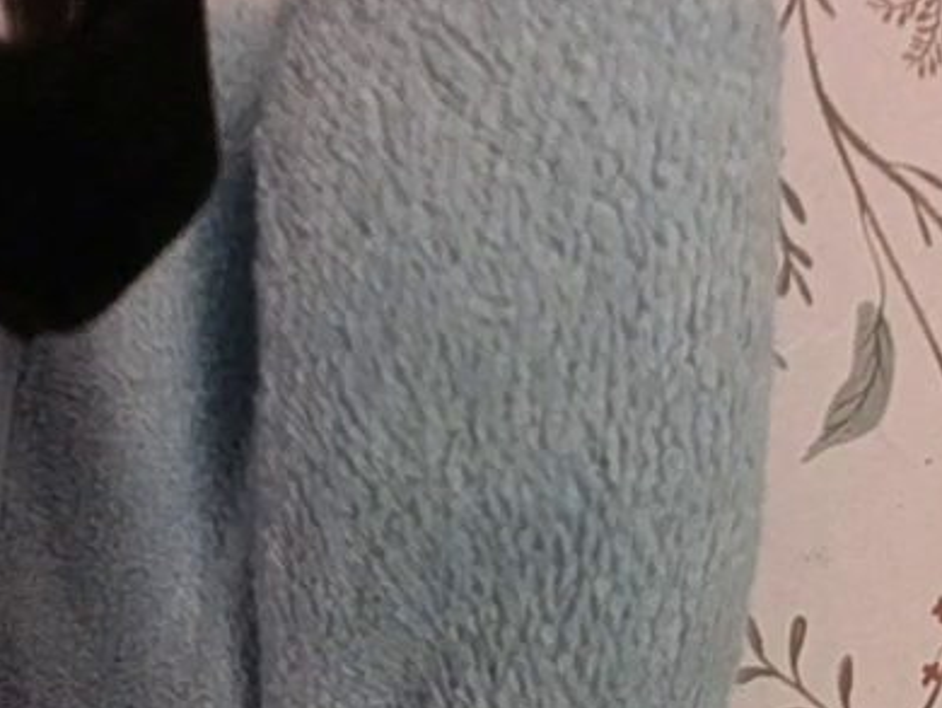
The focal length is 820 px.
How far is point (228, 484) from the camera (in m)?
0.101
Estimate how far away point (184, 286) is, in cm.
10.1
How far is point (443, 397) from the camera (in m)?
0.070
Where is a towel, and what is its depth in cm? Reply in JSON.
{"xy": [520, 136], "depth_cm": 6.8}
